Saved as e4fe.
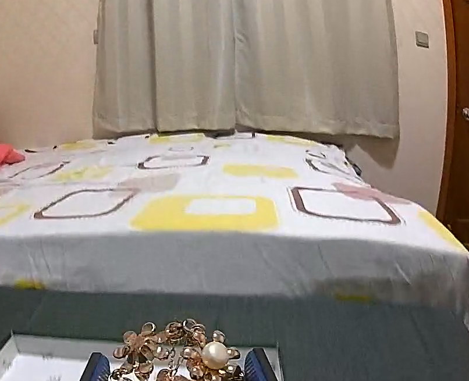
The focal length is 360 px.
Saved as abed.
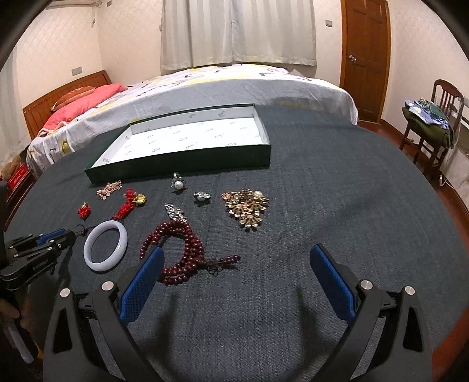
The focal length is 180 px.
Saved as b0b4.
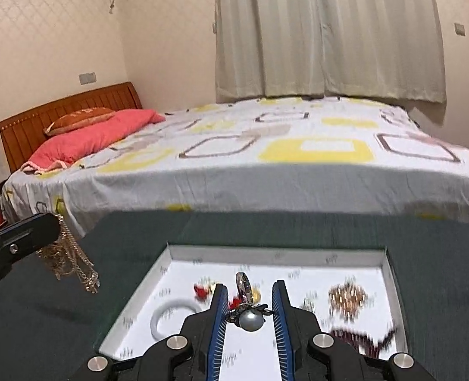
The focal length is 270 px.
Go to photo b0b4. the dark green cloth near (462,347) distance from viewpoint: 6.6 inches
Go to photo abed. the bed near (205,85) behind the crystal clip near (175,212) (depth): 13.0 inches
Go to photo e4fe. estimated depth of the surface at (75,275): 22.3 inches
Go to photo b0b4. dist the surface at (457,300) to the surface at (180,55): 88.7 inches
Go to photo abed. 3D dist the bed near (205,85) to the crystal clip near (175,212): 20.4 inches
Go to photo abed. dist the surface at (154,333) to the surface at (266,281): 4.3 inches
